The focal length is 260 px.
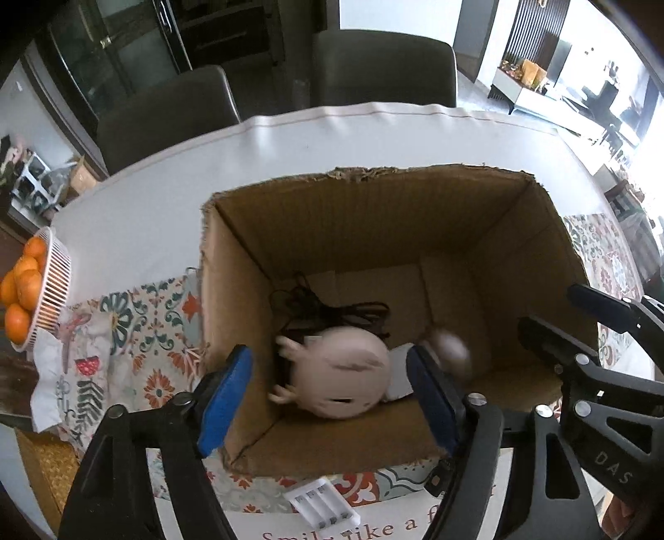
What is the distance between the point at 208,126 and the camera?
40.1 centimetres

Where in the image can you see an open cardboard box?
(374, 224)

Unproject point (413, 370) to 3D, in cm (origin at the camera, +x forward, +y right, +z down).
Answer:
(10.4, 3.7, 3.9)

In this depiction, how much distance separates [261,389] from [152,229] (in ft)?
1.016

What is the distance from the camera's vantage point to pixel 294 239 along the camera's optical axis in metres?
0.187

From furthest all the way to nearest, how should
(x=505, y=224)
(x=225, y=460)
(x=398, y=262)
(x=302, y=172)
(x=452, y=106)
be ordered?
1. (x=452, y=106)
2. (x=302, y=172)
3. (x=398, y=262)
4. (x=505, y=224)
5. (x=225, y=460)

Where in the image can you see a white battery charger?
(324,505)

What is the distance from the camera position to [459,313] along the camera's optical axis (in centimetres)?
24.6

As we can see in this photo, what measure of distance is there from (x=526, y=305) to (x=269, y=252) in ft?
0.743

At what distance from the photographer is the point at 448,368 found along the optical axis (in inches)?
7.59

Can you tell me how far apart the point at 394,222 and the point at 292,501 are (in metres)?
0.276

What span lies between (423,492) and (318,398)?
17.9cm

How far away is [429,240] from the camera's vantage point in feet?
0.714

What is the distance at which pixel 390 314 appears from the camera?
0.820 ft

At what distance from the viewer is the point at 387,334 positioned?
0.240 metres

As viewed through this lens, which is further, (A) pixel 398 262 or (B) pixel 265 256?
(A) pixel 398 262

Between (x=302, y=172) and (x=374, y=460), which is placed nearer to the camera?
(x=374, y=460)

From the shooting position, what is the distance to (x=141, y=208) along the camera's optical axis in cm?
33.3

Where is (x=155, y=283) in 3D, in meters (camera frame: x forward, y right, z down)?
(0.283, -0.231, 0.002)

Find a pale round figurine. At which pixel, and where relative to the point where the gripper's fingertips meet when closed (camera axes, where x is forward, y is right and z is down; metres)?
(336,372), offset (0.039, 0.006, 0.027)
